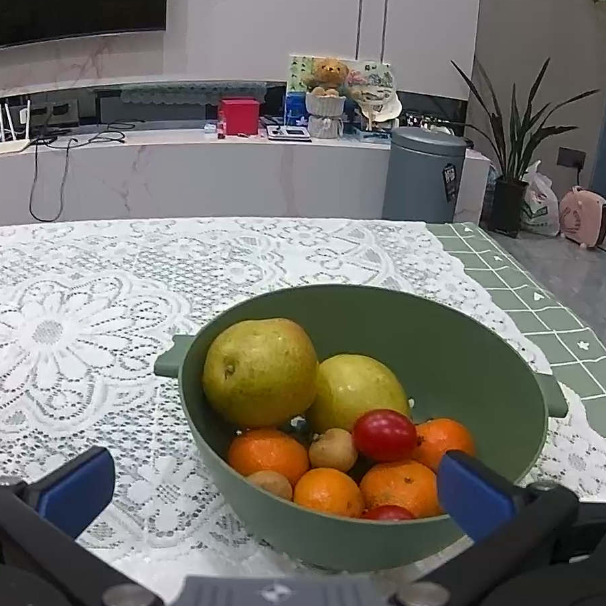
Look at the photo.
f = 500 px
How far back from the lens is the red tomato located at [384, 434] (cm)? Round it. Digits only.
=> 26
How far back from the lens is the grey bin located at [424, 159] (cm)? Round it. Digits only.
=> 143
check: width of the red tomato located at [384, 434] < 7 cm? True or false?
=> True
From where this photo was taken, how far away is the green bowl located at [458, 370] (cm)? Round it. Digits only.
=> 32
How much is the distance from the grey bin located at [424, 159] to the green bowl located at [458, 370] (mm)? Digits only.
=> 1294
